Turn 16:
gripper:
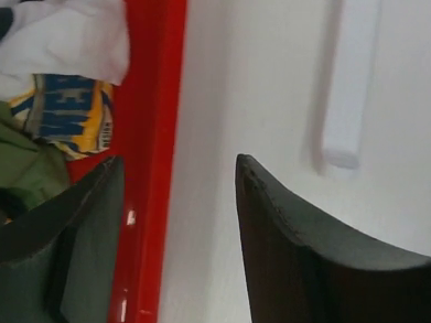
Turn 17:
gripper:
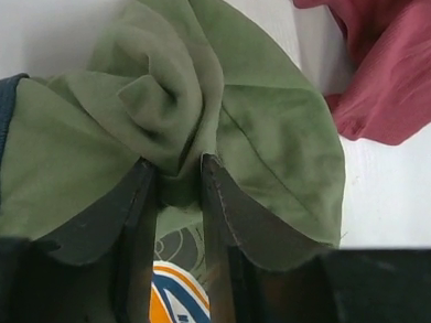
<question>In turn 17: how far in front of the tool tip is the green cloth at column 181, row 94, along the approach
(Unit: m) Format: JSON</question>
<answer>{"value_m": 0.026}</answer>
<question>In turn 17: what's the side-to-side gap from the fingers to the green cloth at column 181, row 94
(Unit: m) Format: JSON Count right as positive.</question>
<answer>{"right_m": 0.001}</answer>
